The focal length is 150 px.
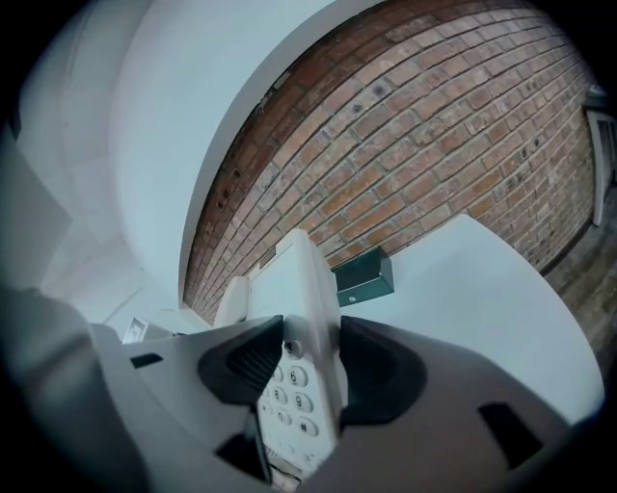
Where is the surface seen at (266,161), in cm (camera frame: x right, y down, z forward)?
(-15.6, -30.7, 46.7)

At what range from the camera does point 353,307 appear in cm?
45.0

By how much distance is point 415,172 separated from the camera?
0.351m

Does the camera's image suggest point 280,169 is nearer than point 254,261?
Yes

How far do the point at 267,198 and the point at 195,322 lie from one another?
252.5 cm

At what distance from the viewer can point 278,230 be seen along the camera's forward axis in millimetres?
603

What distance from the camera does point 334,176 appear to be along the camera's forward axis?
1.423 ft

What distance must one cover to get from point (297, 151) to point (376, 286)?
1.581ft

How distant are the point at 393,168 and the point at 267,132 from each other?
16.77 inches

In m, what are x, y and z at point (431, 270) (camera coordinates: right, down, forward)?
(0.329, 0.063, 0.327)

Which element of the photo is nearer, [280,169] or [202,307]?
[280,169]

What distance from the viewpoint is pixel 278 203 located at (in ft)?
1.771

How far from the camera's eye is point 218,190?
1.929 feet

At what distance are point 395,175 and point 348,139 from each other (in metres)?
0.178

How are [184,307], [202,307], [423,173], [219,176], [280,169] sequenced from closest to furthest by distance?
[423,173]
[280,169]
[219,176]
[202,307]
[184,307]

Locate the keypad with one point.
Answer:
(288, 399)

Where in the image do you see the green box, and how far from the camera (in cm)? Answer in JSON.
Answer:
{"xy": [364, 275], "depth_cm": 41.8}

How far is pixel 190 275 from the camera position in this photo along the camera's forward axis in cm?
118.0

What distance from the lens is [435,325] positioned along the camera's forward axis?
225mm

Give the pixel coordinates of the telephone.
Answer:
[295,317]
